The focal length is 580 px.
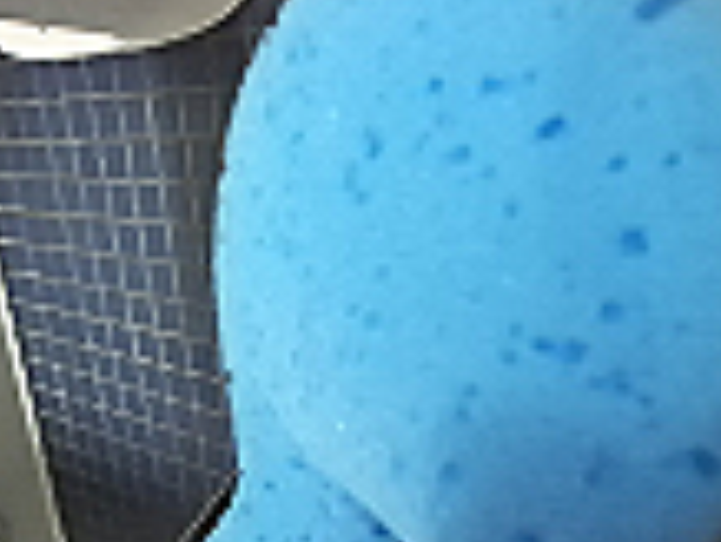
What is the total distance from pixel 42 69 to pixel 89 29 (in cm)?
24.5

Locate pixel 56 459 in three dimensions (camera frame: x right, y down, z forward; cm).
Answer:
(-55.5, 34.4, 104.0)

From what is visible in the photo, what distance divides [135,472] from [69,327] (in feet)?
0.833

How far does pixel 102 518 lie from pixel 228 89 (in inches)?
31.95

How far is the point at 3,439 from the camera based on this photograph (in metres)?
1.003

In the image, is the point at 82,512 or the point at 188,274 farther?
the point at 82,512

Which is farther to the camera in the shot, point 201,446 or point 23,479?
point 23,479

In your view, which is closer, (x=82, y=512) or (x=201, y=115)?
(x=201, y=115)

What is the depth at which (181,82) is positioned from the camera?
2.123 ft

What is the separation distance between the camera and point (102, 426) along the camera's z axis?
0.926 meters

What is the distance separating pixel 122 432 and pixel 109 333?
172mm

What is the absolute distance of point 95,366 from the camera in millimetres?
885

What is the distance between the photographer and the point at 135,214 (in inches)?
29.34

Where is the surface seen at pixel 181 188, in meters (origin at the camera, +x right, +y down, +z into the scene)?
(-0.212, -0.098, 0.691)

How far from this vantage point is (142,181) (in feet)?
2.372

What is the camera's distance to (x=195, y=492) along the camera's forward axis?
0.848 metres

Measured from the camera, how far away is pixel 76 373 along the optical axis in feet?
3.024
